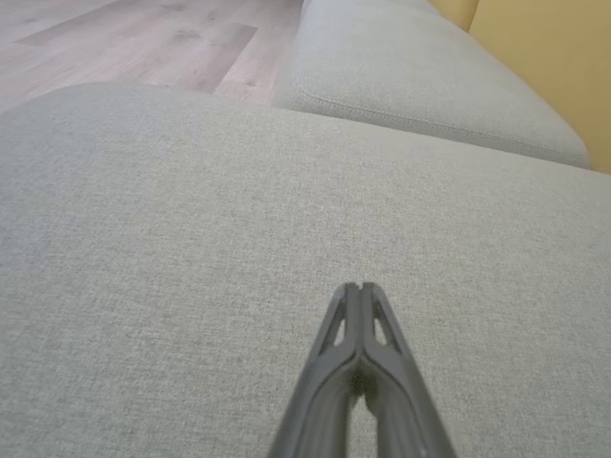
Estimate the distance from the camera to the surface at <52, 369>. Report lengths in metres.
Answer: 0.177 metres
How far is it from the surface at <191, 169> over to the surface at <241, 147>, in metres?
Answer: 0.056 metres
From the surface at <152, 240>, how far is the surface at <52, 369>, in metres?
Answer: 0.088 metres
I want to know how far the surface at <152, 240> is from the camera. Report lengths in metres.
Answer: 0.243 metres
